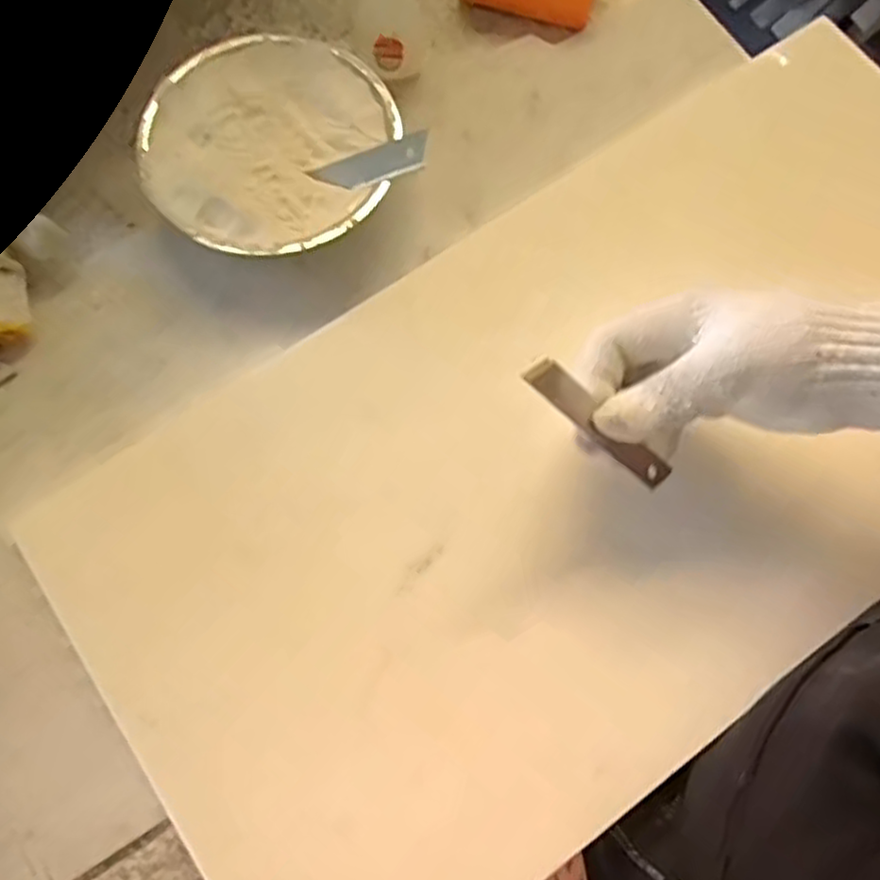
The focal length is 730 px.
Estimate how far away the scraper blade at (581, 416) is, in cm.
34.1
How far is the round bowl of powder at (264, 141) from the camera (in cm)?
44.0
